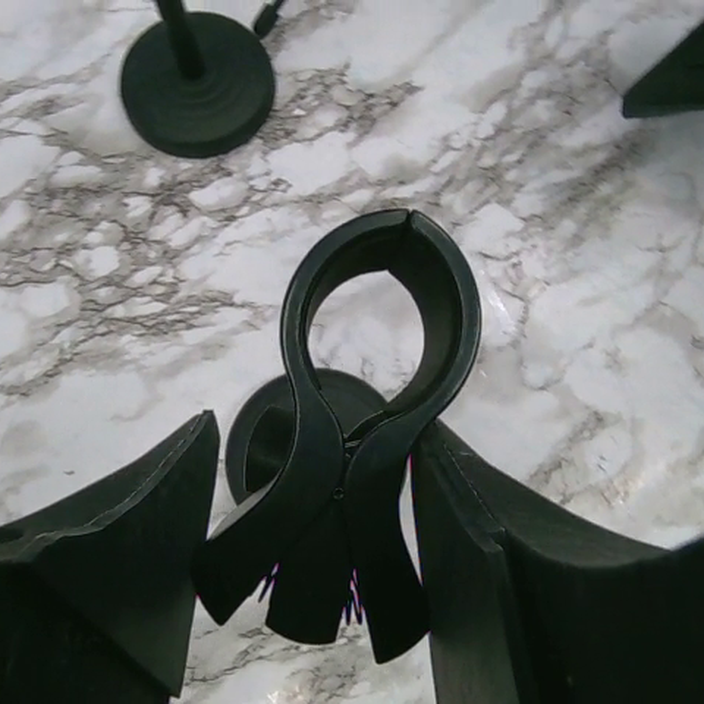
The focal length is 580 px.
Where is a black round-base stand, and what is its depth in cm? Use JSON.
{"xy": [197, 77], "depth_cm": 39.1}
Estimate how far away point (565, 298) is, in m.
0.39
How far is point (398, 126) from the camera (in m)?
0.41
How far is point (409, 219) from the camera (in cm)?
13.2
